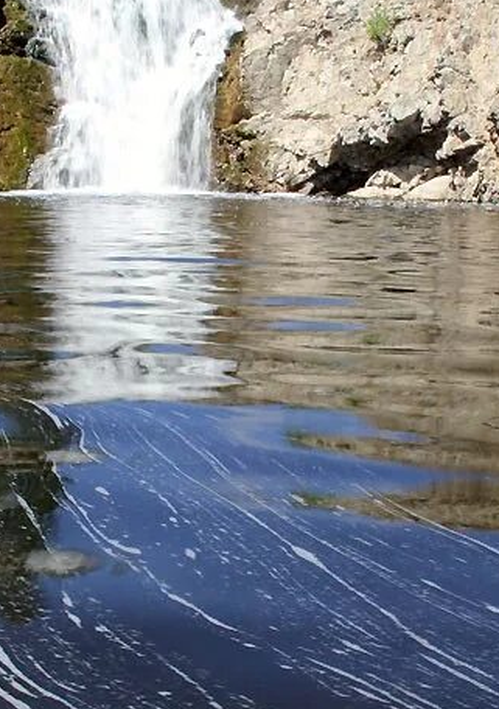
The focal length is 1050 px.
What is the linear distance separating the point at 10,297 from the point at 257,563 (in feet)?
12.6

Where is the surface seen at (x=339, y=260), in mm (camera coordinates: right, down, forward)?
(683, -717, 8051)

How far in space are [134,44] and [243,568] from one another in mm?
21484

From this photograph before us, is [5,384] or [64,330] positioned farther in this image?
[64,330]

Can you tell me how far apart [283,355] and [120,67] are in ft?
63.1

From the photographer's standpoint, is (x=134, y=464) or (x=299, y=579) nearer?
(x=299, y=579)

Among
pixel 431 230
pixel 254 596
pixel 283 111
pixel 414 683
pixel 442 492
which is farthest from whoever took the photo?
pixel 283 111

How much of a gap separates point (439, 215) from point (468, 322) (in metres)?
10.3

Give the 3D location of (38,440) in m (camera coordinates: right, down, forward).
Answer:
(-0.55, 0.23, 2.73)

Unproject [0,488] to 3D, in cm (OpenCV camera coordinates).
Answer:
(-56, 30, 232)

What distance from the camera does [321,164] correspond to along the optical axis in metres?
21.6

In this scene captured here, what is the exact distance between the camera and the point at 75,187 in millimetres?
21170

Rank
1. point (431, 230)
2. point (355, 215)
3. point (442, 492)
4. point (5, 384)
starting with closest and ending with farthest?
1. point (442, 492)
2. point (5, 384)
3. point (431, 230)
4. point (355, 215)

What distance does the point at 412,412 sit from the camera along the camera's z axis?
3105 mm

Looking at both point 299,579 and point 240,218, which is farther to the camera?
point 240,218

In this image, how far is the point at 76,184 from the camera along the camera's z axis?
2120 cm

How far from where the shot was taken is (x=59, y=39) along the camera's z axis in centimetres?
2224

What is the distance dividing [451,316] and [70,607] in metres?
3.71

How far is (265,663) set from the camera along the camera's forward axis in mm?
1566

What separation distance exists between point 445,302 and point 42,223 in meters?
7.20

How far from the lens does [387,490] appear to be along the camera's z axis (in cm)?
240

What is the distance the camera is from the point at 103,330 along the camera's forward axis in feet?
14.6

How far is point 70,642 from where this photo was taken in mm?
1596
